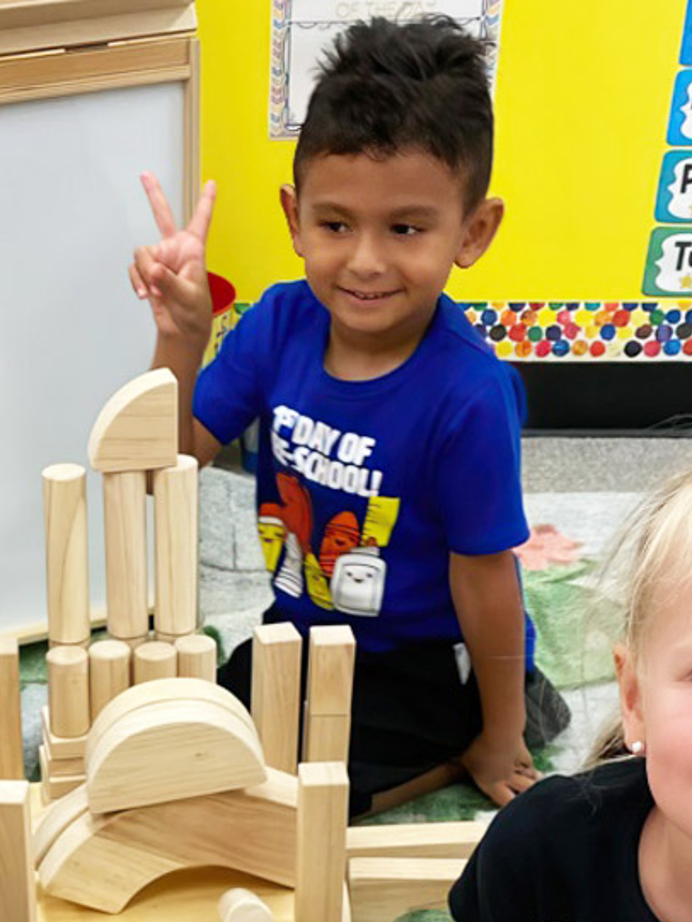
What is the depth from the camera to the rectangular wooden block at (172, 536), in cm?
106.0
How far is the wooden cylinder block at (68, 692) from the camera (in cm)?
108.8
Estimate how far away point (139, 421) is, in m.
1.014
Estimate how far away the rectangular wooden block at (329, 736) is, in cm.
109.3
